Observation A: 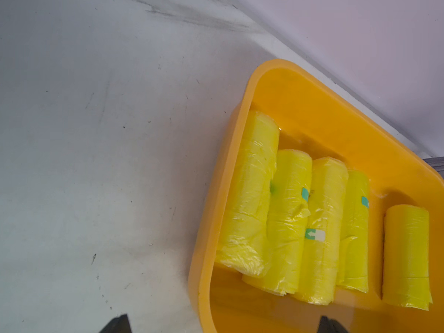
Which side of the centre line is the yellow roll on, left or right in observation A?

Right.

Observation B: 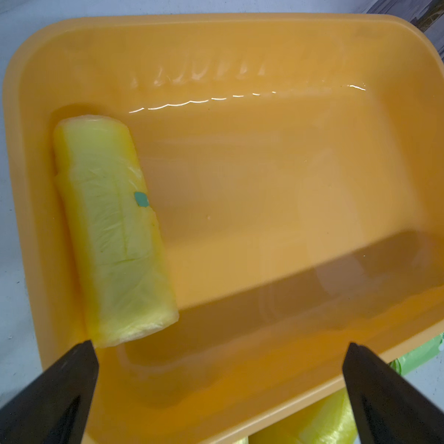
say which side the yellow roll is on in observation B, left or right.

Left.

